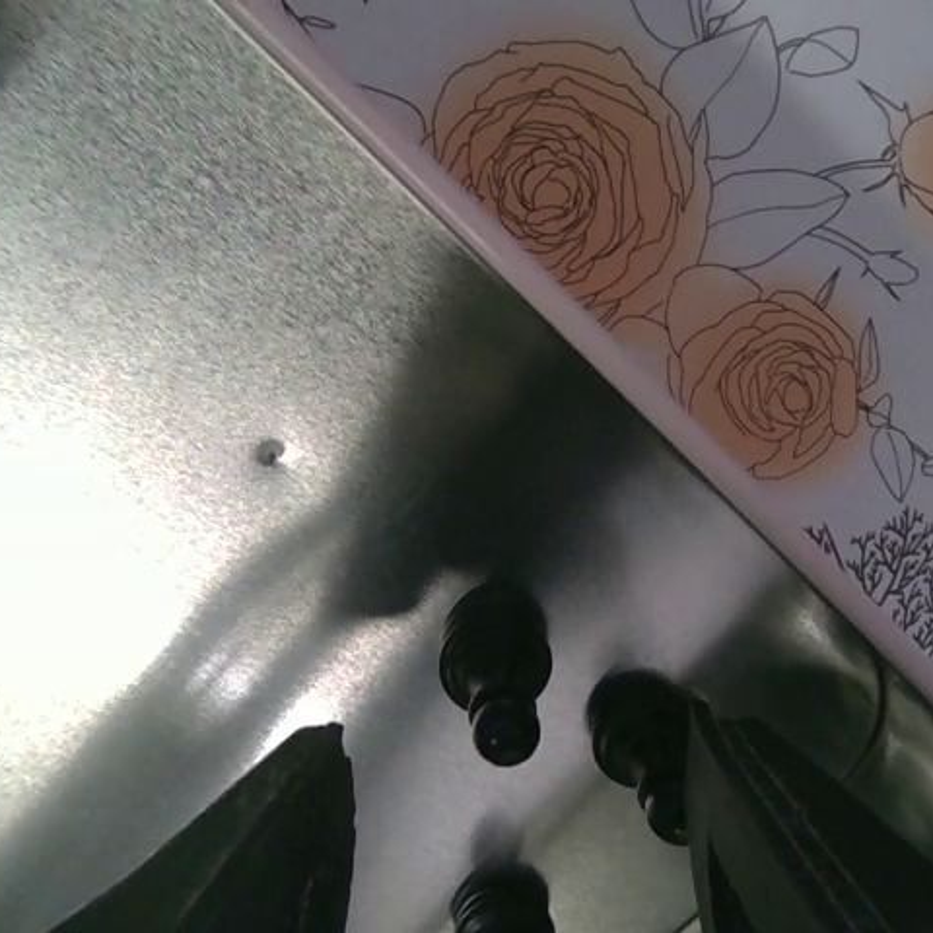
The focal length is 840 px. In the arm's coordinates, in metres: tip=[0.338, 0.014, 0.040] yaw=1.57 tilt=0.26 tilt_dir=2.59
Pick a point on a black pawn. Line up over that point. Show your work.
Black pawn: at (496, 656)
Where the gripper would land: (528, 731)
Offset right in the picture ≈ -0.003 m
Offset up in the picture ≈ 0.005 m
Picture right, in the arm's axes = (cos(yaw), sin(yaw)) = (cos(1.57), sin(1.57)) = (0.001, 1.000)
Picture up, in the arm's axes = (-sin(yaw), cos(yaw)) = (-1.000, 0.001)
Move = offset right × picture right + offset up × picture up = -0.003 × (0.001, 1.000) + 0.005 × (-1.000, 0.001) = (-0.005, -0.003) m
New position = tip + move = (0.338, 0.014) + (-0.005, -0.003) = (0.333, 0.011) m
Distance to move = √((-0.005)² + (-0.003)²) = 0.006 m
Already lined up (within 0.02 m)? 0.006 < 0.02, so yes
